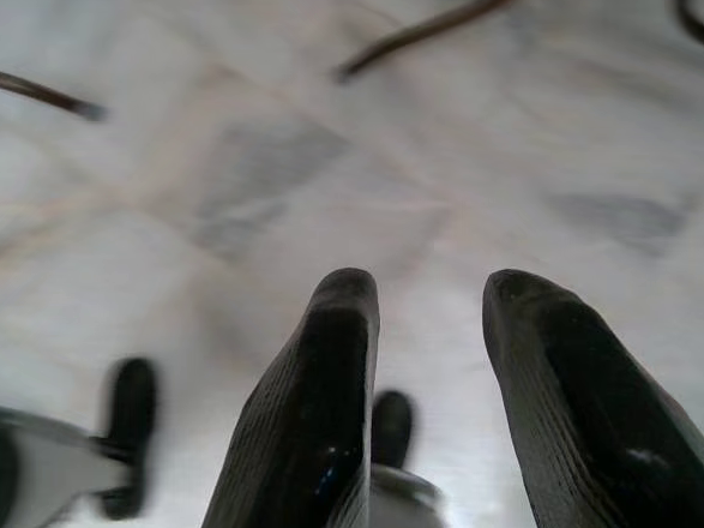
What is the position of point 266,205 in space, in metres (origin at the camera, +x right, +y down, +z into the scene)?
(-0.128, -0.088, 0.728)

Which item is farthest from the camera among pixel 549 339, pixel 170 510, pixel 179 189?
pixel 179 189

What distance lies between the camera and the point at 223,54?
790mm

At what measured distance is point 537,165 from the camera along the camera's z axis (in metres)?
0.751

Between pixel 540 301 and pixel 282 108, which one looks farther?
pixel 282 108

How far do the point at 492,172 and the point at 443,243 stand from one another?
14.4 centimetres

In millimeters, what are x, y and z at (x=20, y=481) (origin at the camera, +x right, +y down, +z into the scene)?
(-219, 144, 326)

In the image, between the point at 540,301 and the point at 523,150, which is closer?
the point at 540,301

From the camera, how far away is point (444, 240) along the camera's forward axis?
2.326 ft

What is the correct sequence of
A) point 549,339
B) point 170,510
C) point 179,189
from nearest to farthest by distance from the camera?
point 549,339
point 170,510
point 179,189

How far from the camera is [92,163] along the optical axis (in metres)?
0.766

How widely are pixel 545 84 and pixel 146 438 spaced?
31.02 inches

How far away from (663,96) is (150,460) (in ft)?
3.125

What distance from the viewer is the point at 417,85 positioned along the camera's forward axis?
76.8 centimetres

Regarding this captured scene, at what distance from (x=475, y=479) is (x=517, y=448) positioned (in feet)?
1.888

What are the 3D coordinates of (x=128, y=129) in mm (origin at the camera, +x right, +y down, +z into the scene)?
(-360, -218, 775)

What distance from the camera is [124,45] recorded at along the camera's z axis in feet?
2.621

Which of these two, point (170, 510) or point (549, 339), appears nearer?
point (549, 339)

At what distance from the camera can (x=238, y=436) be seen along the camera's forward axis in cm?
6.3

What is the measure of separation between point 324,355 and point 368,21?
83.9 centimetres

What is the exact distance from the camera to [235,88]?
30.65 inches

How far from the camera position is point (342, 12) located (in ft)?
2.609

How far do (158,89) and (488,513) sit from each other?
2.569 ft
